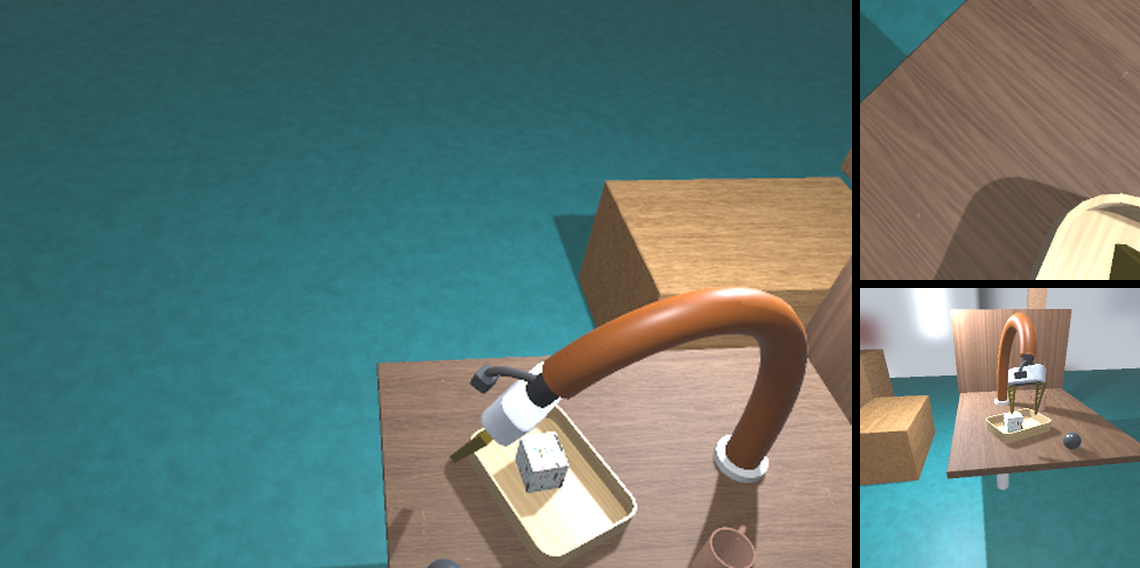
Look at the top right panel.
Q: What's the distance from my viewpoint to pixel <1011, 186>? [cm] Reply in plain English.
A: Pixel <1011, 186> appears at a camera distance of 26.1 cm.
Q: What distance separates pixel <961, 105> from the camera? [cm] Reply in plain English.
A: The depth of pixel <961, 105> is 27.6 cm.
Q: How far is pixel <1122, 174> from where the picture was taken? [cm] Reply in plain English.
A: Seen from the camera, pixel <1122, 174> lies at a depth of 26.3 cm.
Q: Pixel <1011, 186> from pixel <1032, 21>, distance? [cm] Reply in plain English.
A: distance from pixel <1011, 186> to pixel <1032, 21> is roughly 11.4 cm
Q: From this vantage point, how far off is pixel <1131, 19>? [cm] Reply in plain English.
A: Measured from the camera, pixel <1131, 19> is 29.0 cm away.
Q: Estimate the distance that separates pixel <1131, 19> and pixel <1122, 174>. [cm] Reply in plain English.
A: Taking depth into account, pixel <1131, 19> and pixel <1122, 174> are 10.2 cm apart.
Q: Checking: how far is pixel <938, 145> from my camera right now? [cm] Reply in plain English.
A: The z-distance from the camera to pixel <938, 145> is 26.8 cm.
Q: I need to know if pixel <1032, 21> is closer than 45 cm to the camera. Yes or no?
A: yes
